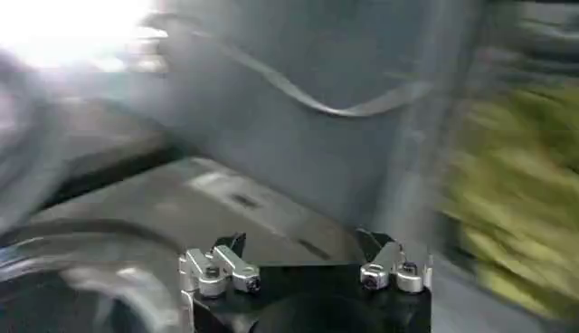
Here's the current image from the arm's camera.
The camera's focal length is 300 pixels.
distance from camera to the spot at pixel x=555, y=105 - 36.3 cm
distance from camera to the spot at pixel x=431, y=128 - 49.1 cm
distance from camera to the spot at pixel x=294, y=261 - 64.3 cm
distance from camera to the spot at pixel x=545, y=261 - 40.0 cm
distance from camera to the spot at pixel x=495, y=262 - 45.0 cm
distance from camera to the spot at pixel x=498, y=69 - 40.5 cm
